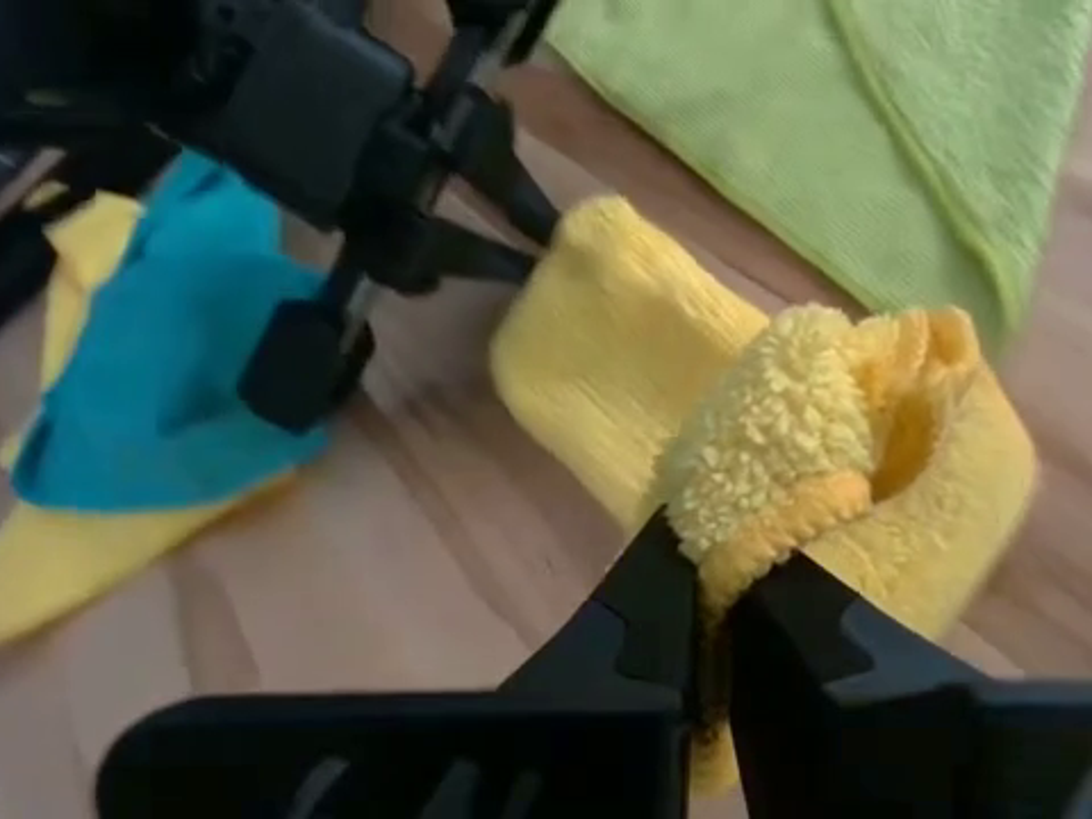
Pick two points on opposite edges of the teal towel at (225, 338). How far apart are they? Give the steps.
Real size ≈ 13.7 cm
Edges: (139, 511), (279, 230)
Size in pixels = √((279 - 139)² + (511 - 230)²) = 314 px
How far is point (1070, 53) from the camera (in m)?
0.260
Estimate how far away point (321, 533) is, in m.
0.292
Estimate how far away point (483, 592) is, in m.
0.255
